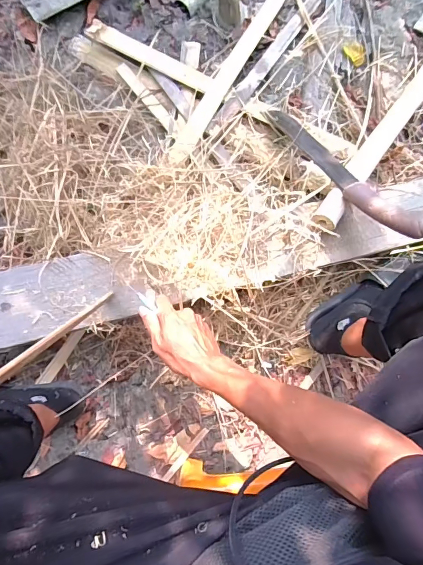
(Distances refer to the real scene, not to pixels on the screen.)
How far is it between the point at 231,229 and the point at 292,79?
424mm

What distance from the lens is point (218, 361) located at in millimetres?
487

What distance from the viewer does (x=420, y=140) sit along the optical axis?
81.2 cm

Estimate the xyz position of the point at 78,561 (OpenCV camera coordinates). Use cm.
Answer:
(-10.5, 22.2, 30.3)

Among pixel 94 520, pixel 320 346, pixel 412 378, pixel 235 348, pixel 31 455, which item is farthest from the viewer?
pixel 235 348

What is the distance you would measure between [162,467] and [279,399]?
15.90 inches

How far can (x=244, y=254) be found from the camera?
1.986 feet

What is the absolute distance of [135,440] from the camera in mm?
718

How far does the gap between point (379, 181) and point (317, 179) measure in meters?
0.127

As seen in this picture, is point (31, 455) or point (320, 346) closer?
point (31, 455)

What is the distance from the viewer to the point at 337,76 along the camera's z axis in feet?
2.679

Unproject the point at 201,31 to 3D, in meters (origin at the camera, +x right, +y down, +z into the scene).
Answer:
(-0.022, -0.539, 0.879)

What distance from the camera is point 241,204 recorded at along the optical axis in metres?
0.629

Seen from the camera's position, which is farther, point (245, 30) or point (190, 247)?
point (245, 30)

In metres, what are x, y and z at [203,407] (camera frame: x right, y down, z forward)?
(-0.015, 0.235, 0.725)

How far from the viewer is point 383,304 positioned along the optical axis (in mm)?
509

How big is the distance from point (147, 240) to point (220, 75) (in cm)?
43.6

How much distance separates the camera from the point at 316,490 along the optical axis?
1.151 feet

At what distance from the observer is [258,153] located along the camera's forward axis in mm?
774

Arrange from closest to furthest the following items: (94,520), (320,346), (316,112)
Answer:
(94,520)
(320,346)
(316,112)

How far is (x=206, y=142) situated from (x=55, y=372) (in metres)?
0.501

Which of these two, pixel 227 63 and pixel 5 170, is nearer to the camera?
pixel 5 170

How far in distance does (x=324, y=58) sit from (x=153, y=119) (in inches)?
14.40
